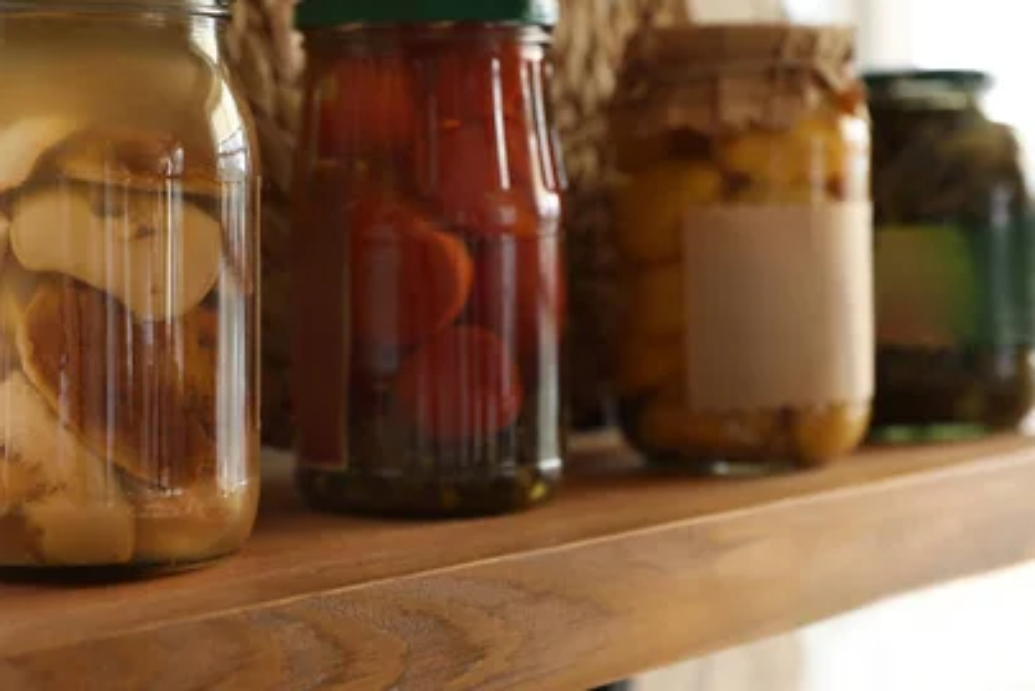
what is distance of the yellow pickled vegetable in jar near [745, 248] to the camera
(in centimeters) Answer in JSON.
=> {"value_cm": 91.8}
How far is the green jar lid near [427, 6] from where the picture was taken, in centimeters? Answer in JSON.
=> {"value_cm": 83.4}
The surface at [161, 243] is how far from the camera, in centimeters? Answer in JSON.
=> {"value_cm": 73.7}
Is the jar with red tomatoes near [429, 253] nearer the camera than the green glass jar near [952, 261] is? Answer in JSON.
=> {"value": true}
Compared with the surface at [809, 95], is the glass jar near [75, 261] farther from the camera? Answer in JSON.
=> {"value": false}
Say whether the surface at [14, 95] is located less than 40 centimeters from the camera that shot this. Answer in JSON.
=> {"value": false}
